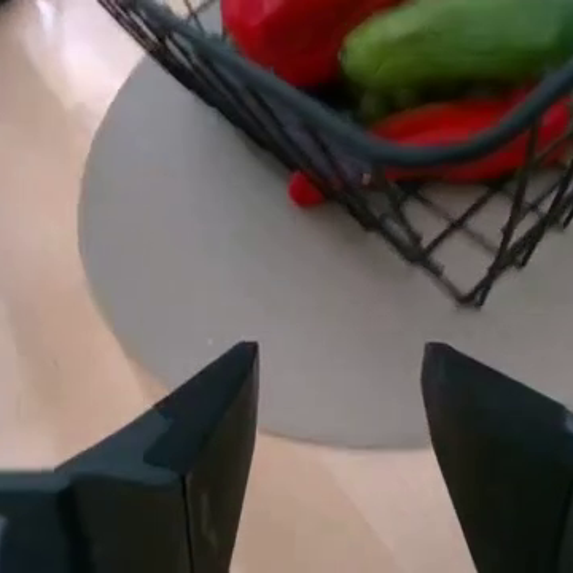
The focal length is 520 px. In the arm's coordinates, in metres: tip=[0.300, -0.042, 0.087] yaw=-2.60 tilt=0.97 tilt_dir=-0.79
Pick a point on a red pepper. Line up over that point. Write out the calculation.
Red pepper: at (440, 124)
Where the gripper would land: (412, 473)
Offset right in the picture ≈ 0.034 m
Offset up in the picture ≈ 0.140 m
Picture right, in the arm's axes = (cos(yaw), sin(yaw)) = (cos(-2.60), sin(-2.60)) = (-0.857, -0.516)
Picture up, in the arm's axes = (-sin(yaw), cos(yaw)) = (0.516, -0.857)
Move = offset right * picture right + offset up * picture up = 0.034 * (-0.857, -0.516) + 0.140 * (0.516, -0.857) = (0.043, -0.138) m
Goal = tip + move = (0.300, -0.042) + (0.043, -0.138) = (0.343, -0.180) m
Distance to move = sqrt(0.043^2 + (-0.138)^2) = 0.145 m
Lined up already (within 0.02 m)? 0.145 >= 0.02, so no
